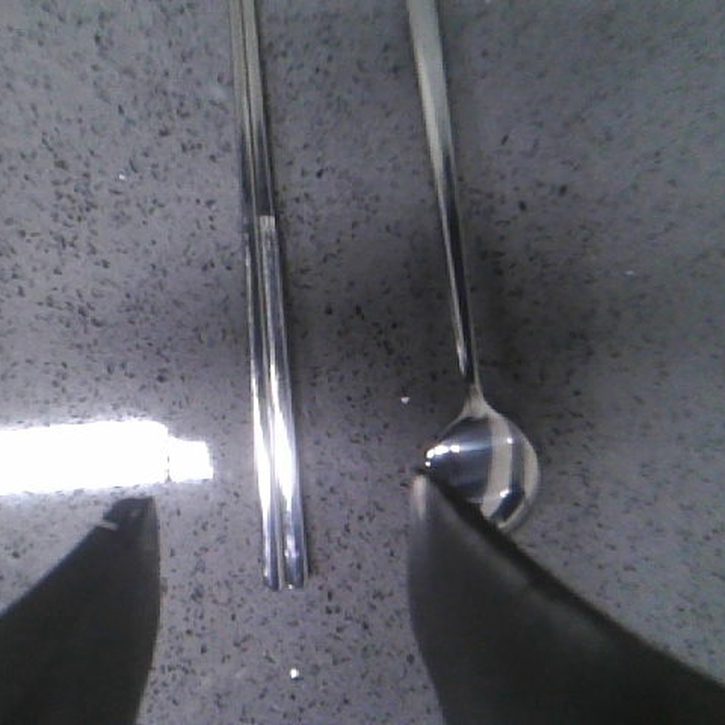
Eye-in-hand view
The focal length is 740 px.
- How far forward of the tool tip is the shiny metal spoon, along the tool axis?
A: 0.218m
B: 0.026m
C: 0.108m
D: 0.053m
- C
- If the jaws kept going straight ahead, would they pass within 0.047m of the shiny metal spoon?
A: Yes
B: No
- B
